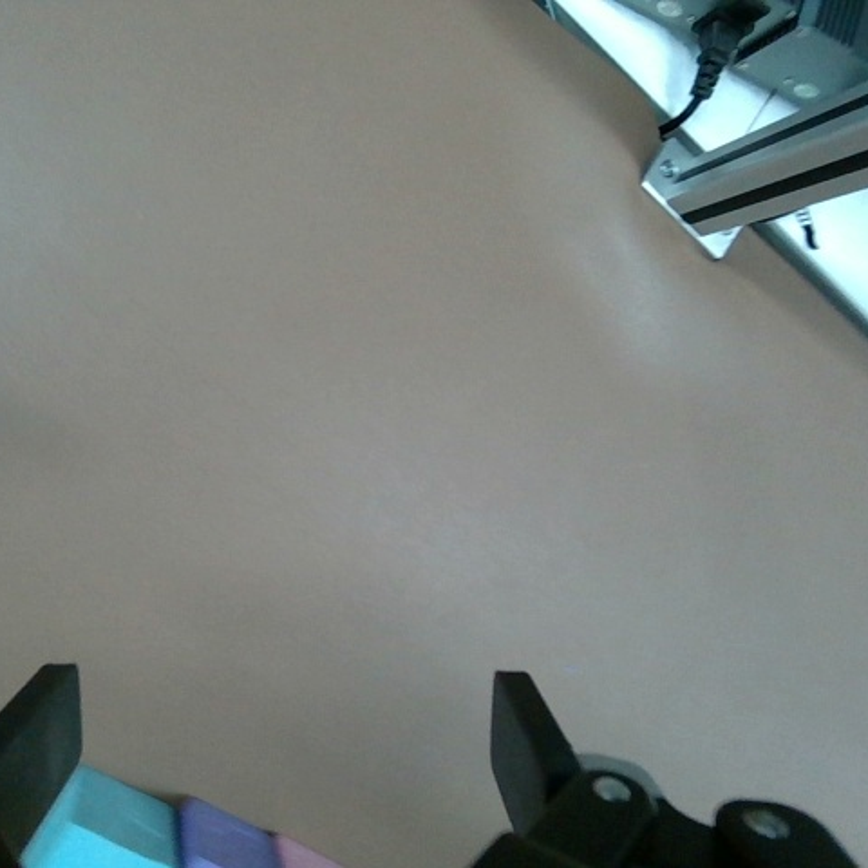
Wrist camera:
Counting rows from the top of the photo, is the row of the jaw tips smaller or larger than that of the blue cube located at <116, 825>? The row number is smaller for the jaw tips.
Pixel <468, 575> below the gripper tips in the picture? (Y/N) N.
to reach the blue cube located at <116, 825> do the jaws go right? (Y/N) N
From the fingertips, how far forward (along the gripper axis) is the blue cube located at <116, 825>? Something like 18 centimetres.
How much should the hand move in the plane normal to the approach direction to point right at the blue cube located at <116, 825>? The gripper should go 10 centimetres left and 15 centimetres down.
